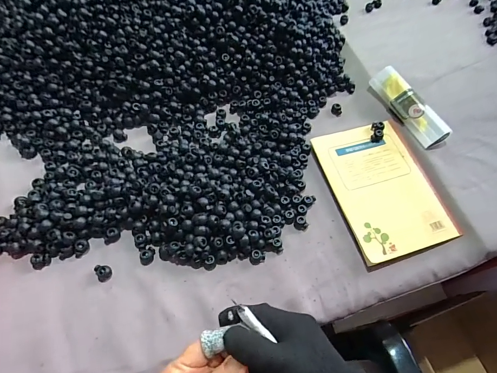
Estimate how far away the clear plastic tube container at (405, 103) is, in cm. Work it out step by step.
Edges: (377, 73), (441, 143)
Physical size ≈ 15.0 cm
Size in pixels = sqrt((441 - 377)^2 + (143 - 73)^2) = 95 px
Focal length ≈ 320 px
Depth = focal length * physical size / size in pixels = 320 * 15.0 / 95 = 50.5 cm
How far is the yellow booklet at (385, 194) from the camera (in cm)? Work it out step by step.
Edges: (355, 127), (415, 252)
Physical size ≈ 19.7 cm
Size in pixels = sqrt((415 - 355)^2 + (252 - 127)^2) = 139 px
Depth = focal length * physical size / size in pixels = 320 * 19.7 / 139 = 45.4 cm
